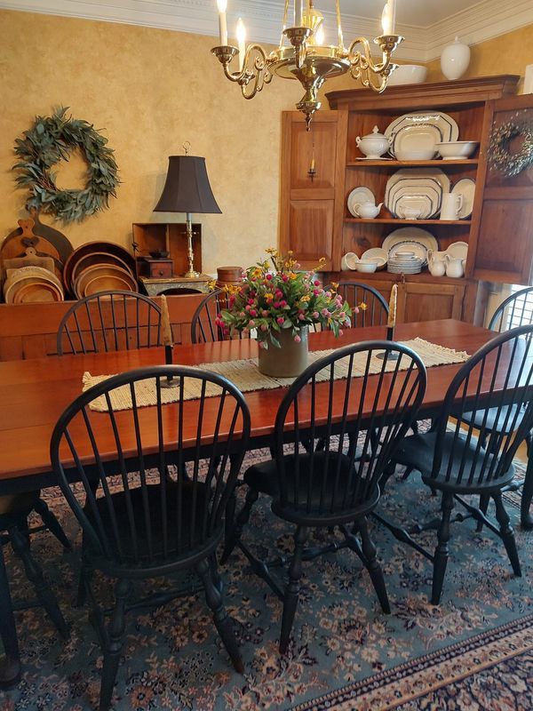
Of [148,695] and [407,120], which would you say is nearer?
[148,695]

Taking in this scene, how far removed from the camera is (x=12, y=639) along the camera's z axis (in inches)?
57.3

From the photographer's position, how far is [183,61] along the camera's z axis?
11.3ft

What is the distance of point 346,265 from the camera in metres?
4.18

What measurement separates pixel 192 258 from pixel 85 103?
1.21 metres

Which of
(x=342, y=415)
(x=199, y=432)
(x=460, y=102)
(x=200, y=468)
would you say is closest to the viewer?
(x=199, y=432)

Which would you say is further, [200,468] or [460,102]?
[460,102]

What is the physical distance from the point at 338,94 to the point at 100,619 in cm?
367

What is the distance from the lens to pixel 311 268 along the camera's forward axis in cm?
392

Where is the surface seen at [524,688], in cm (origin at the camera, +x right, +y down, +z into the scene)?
(76, 98, 147)

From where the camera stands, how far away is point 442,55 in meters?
3.61

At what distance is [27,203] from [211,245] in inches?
51.2

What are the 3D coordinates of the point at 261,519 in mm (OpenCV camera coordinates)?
(-22, 747, 2258)

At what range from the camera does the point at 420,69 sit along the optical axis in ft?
12.1

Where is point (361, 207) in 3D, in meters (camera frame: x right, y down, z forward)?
(0.76, -1.19, 3.98)

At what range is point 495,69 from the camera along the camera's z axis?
350 cm

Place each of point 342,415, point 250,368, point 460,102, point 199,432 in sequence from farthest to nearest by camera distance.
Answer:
1. point 460,102
2. point 250,368
3. point 342,415
4. point 199,432

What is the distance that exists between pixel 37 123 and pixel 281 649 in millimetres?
3263

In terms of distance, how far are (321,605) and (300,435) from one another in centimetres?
65

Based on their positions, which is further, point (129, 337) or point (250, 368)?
point (129, 337)

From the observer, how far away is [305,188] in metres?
3.87

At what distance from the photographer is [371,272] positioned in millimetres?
4023

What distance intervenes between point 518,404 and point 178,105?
9.88 feet
